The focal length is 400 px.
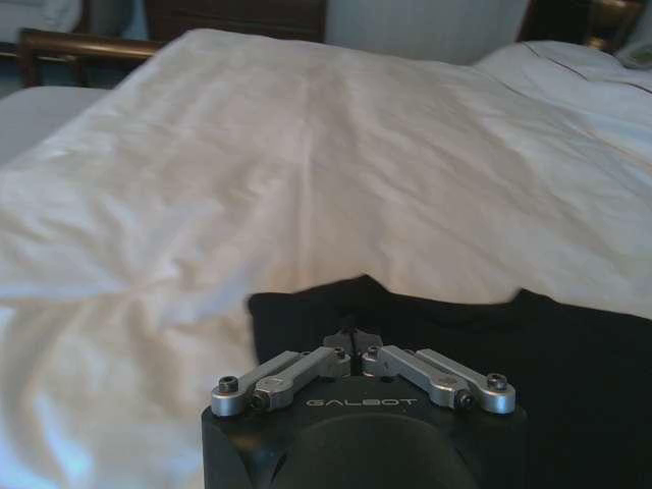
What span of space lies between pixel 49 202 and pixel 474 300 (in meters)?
0.45

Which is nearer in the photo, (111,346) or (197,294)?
(111,346)

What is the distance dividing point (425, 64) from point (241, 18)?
1.72 metres

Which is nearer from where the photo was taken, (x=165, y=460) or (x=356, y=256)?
(x=165, y=460)

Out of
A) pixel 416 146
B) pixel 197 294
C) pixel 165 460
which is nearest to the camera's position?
pixel 165 460

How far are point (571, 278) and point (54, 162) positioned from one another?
63.5 cm

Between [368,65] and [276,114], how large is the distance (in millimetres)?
532

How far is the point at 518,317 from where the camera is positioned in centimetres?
38.1

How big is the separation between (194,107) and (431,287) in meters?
0.56

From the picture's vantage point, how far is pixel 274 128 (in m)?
0.66

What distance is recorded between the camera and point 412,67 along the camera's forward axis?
3.933 feet

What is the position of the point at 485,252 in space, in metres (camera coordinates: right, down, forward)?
(0.180, 0.002, 0.459)

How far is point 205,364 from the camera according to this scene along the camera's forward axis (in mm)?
290

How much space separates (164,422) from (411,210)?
364 mm

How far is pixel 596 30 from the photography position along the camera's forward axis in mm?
1984

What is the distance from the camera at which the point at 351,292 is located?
1.147 feet

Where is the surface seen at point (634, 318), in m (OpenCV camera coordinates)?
(0.304, 0.068, 0.397)

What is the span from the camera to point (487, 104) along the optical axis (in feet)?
3.02

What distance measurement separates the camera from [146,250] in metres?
0.39

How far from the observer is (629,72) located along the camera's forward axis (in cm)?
97.0

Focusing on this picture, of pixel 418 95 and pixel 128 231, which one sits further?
pixel 418 95

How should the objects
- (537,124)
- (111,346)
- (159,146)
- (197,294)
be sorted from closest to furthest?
(111,346) < (197,294) < (159,146) < (537,124)

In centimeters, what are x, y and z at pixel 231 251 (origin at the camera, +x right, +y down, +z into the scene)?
(-9.5, 0.1, 39.8)
